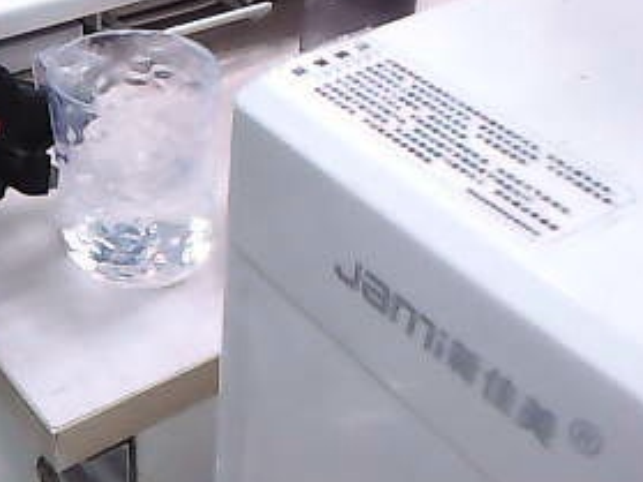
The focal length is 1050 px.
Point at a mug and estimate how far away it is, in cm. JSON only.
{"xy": [134, 155], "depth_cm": 45.2}
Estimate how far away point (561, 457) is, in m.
0.187
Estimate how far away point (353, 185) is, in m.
0.214
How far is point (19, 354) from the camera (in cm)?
46.3
